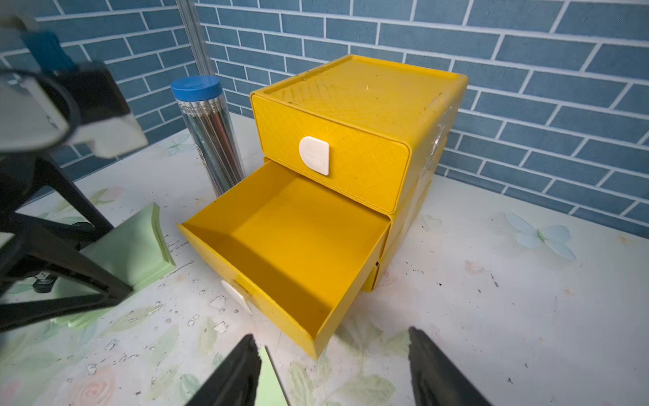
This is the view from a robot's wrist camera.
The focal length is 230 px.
Q1. Which of the image's two halves, right or left, should you print if you want the blue lid in the print?
A1. left

Q2. Discarding the one that sits higher in the picture, which of the blue lid or the light green sticky note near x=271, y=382 is kept?
A2. the light green sticky note

Q3. Quick one, camera's view: which side of the blue lid is closer to the gripper, right or left?
A3. right

Q4. If you swept your eyes down from the top edge of the picture, which of the blue lid or the light green sticky note would you come to first?
A4. the blue lid

